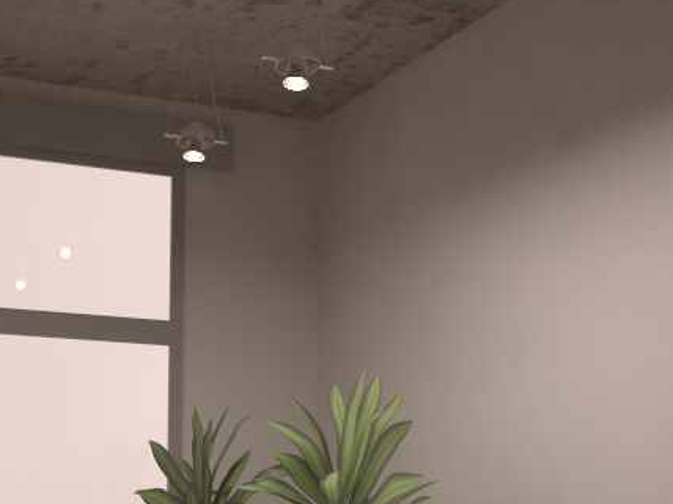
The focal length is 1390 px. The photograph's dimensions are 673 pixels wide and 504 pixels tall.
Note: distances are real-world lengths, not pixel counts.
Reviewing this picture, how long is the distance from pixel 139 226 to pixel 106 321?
1.35 ft

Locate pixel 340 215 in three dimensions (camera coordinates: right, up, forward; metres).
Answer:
(0.01, 0.14, 5.71)

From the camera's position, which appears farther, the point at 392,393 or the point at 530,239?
the point at 392,393

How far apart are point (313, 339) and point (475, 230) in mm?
1238

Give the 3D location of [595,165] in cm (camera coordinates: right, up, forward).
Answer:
(76, 25, 422)

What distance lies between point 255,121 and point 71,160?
0.83 meters

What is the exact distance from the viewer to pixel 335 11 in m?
4.82

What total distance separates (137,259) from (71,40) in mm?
920

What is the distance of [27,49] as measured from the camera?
513 cm

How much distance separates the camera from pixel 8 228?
17.3ft

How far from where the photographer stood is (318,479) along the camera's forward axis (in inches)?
154

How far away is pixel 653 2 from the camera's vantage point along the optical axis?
407 cm

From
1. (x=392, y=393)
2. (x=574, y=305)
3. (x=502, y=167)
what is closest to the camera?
(x=574, y=305)

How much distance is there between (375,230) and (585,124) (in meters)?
1.32

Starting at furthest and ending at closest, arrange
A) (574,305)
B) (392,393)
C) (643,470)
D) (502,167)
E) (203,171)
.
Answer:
(203,171), (392,393), (502,167), (574,305), (643,470)

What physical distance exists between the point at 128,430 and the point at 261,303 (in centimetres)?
79

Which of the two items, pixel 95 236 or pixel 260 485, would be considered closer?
pixel 260 485

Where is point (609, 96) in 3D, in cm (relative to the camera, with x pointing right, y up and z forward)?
(80, 45, 420)

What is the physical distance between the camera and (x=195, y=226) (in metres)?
5.64

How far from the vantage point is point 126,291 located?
214 inches

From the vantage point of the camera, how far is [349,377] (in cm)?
549

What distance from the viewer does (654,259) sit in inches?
155
